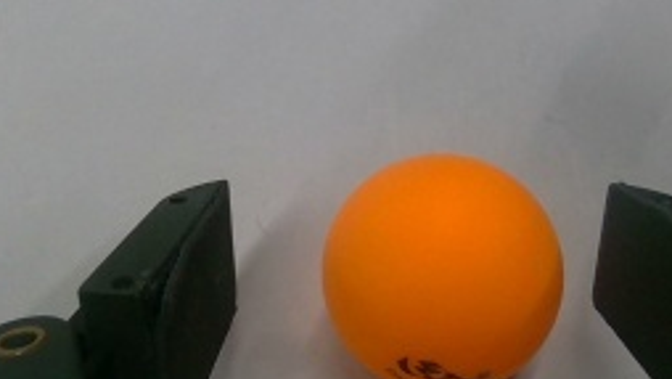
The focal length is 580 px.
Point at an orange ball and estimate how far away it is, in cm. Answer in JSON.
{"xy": [440, 261], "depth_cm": 8.1}
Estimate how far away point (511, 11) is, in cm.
17.3
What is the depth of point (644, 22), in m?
0.180
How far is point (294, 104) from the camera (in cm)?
14.1
